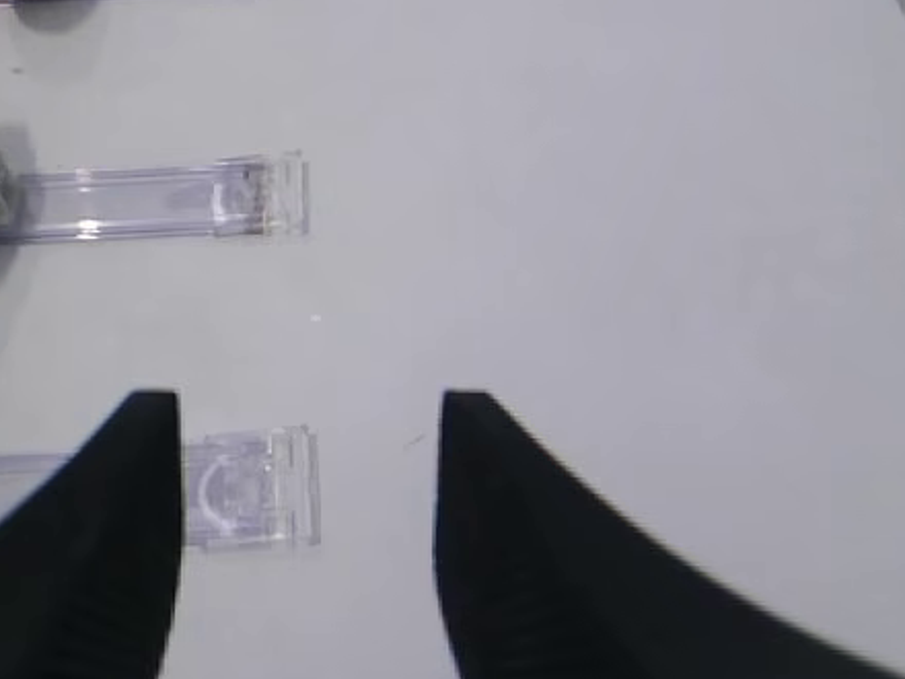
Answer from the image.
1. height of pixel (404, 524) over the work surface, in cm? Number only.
0.0
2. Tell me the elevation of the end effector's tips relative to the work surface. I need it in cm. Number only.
20.3
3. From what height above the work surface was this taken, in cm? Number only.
31.6
